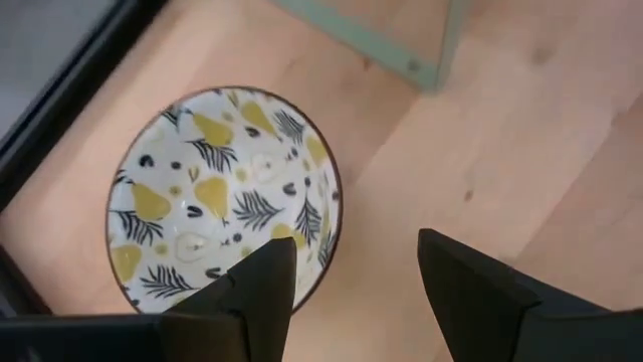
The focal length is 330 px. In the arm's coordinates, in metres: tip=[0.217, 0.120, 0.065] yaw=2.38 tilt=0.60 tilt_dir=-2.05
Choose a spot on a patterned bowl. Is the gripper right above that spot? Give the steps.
Patterned bowl: at (226, 185)
Spot straight below the gripper: (368, 248)
Offset right in the image: about -0.080 m
Offset up in the image: about 0.037 m
Image right, in the arm's axes = (cos(yaw), sin(yaw)) = (cos(2.38), sin(2.38)) = (-0.724, 0.690)
Image up, in the arm's axes = (-sin(yaw), cos(yaw)) = (-0.690, -0.724)
Move = offset right * image right + offset up * image up = -0.080 * (-0.724, 0.690) + 0.037 * (-0.690, -0.724) = (0.032, -0.082) m
Goal = tip + move = (0.217, 0.120) + (0.032, -0.082) = (0.249, 0.038) m
Length of the move = sqrt(0.032^2 + (-0.082)^2) = 0.088 m
Lined up (within 0.02 m)? 0.088 >= 0.02, so no
